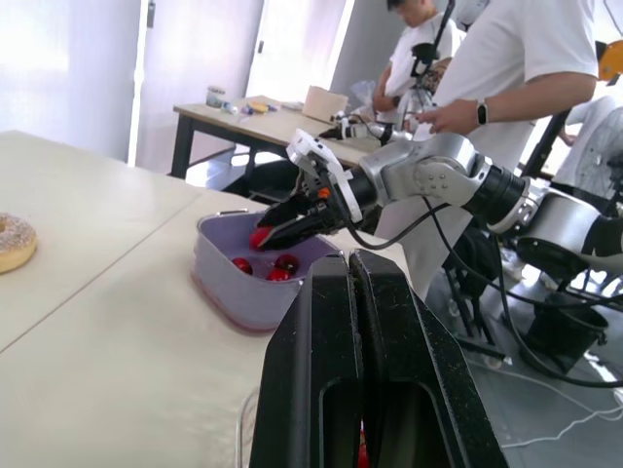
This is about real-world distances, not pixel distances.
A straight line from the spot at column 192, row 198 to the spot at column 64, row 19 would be 66 cm long.
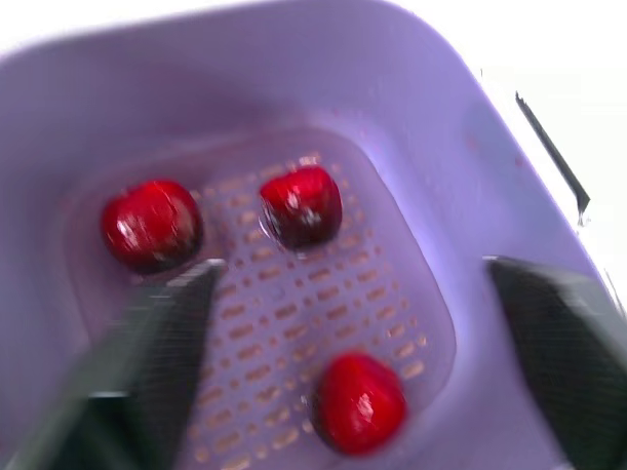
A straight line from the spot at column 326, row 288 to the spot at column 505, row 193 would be 7 cm long.
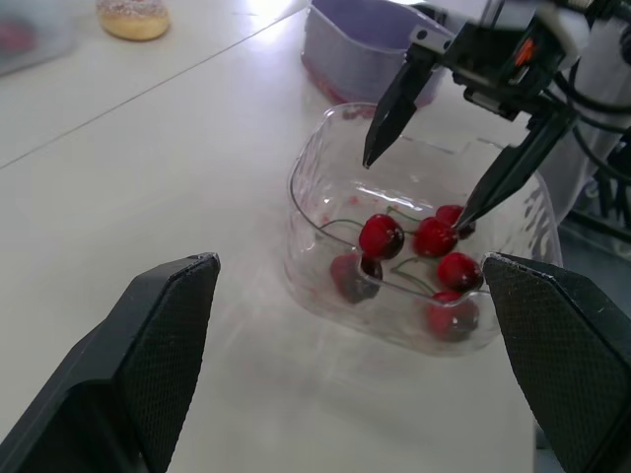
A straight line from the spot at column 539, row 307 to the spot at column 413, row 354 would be 17 cm long.
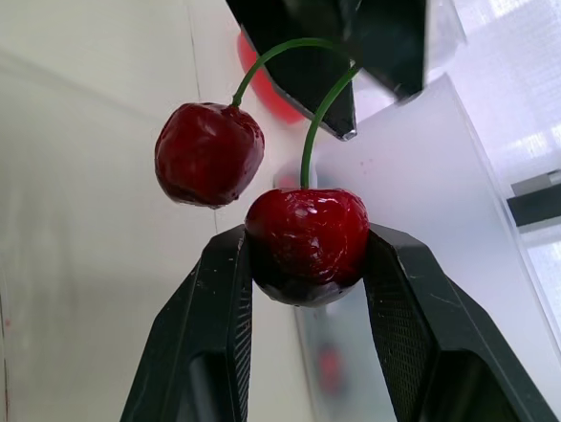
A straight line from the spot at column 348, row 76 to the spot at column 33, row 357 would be 22 cm long.
